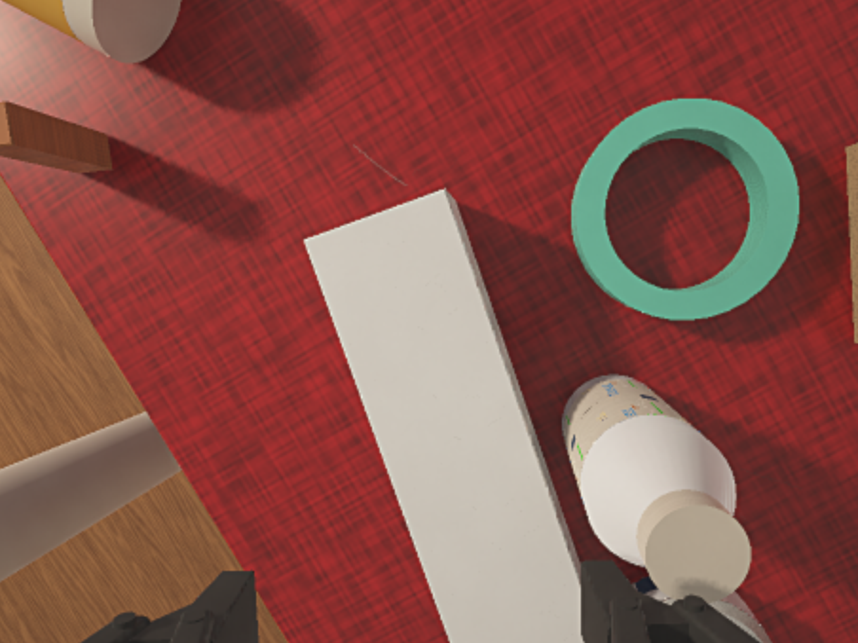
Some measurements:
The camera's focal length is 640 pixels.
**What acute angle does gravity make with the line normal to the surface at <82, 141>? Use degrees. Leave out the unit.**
90

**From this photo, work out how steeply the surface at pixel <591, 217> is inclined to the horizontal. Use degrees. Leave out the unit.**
0

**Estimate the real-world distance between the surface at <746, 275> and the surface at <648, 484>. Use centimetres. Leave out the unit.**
14

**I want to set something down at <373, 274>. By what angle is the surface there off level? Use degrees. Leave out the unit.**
0

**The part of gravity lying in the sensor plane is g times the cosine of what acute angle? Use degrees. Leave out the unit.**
81

